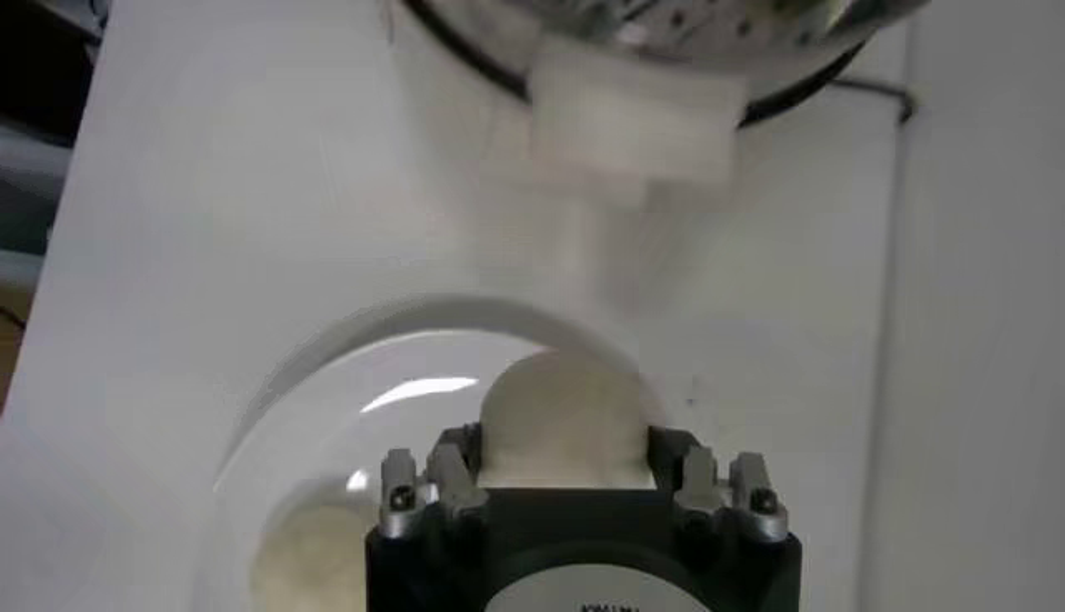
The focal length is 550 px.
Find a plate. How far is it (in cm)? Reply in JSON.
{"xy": [335, 401], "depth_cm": 35.6}
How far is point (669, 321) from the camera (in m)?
0.41
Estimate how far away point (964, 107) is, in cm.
39.9
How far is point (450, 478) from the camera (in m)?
0.16
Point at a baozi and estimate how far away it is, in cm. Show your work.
Pixel: (564, 421)
Endpoints: (480, 419), (646, 419)
Span in pixels = 646 - 480 = 166 px
Physical span ≈ 6.8 cm
Depth = focal length * physical span / span in pixels = 550 * 6.8 / 166 = 22.5 cm
